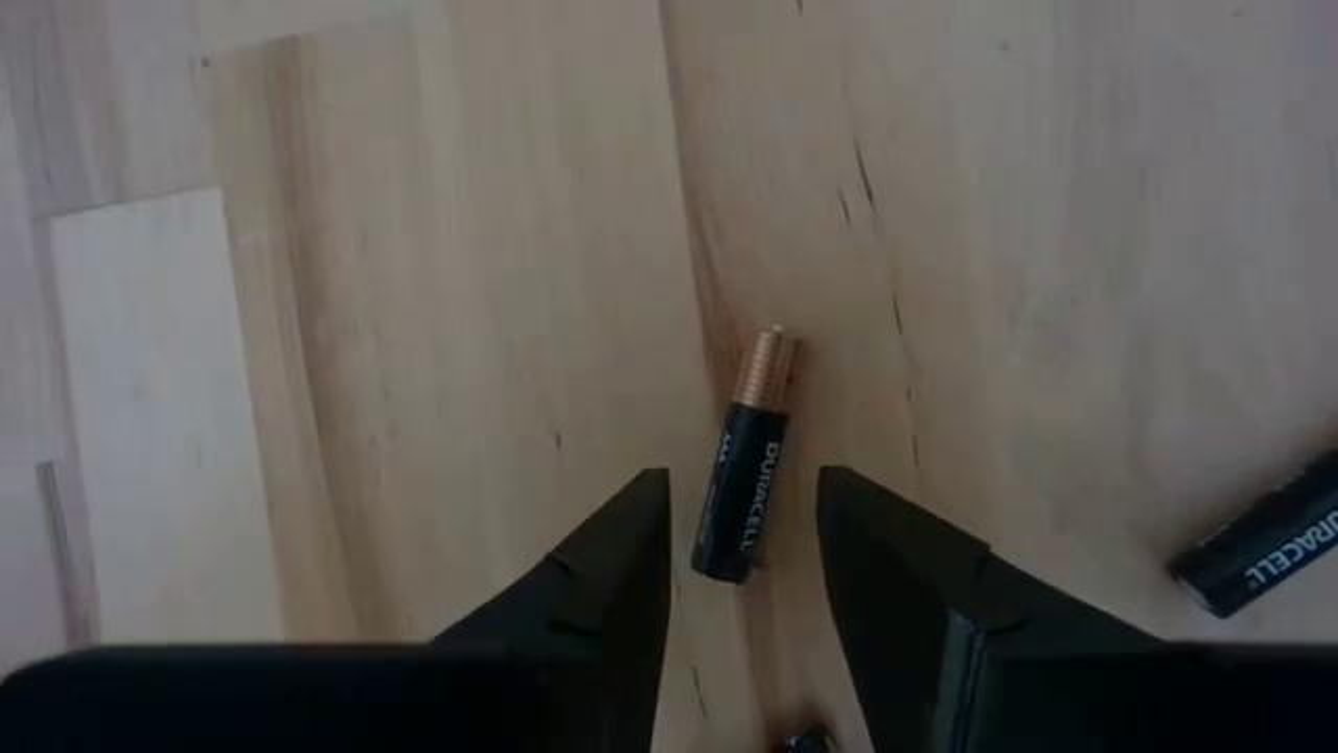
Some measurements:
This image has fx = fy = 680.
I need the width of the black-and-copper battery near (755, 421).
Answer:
10 millimetres
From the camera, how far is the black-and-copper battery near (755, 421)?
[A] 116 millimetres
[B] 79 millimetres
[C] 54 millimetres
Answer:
A
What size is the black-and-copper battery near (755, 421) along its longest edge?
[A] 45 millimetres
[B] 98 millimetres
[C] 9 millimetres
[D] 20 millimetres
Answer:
A
